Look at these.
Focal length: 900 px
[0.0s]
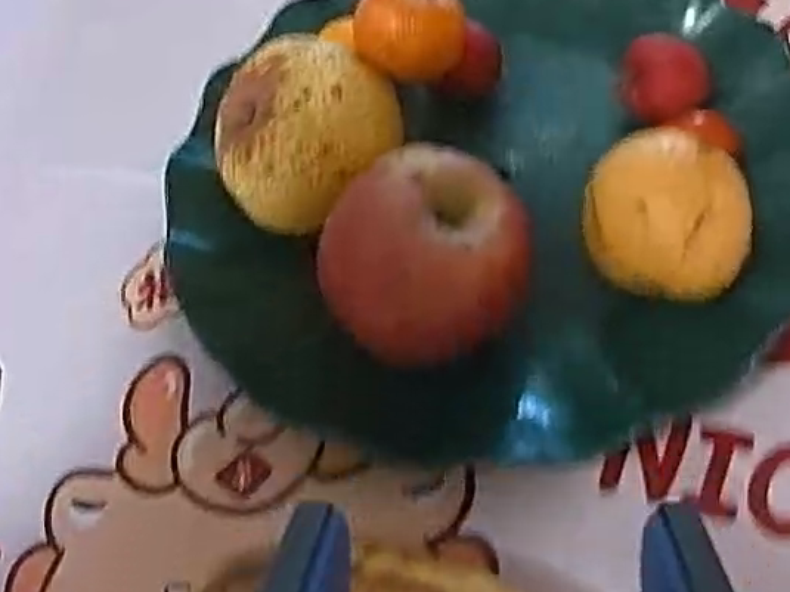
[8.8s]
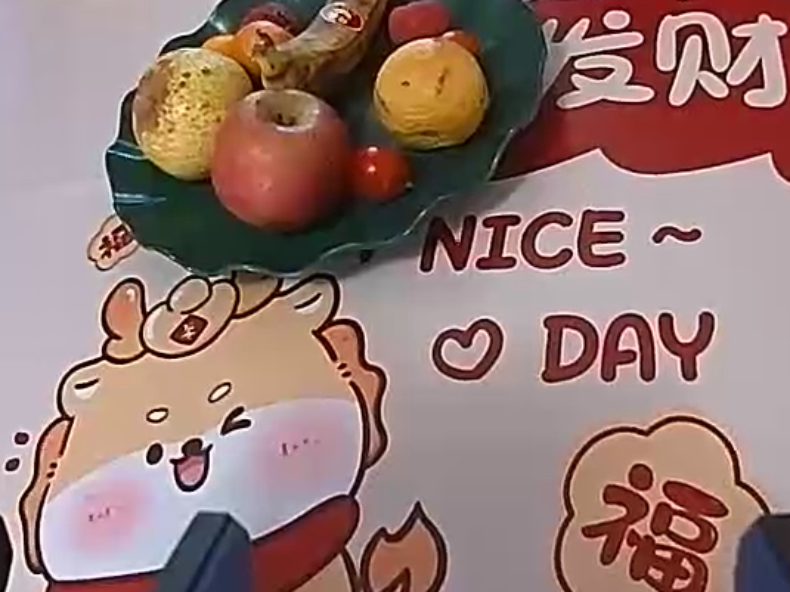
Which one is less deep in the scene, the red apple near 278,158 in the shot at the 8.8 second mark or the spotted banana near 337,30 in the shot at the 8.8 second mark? The red apple.
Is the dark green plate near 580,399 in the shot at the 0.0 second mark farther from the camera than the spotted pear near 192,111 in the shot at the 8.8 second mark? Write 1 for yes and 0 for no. 0
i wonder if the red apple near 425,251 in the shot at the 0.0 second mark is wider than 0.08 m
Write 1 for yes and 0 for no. 0
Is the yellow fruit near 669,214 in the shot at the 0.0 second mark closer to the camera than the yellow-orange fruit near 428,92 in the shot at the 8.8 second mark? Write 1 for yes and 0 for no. 1
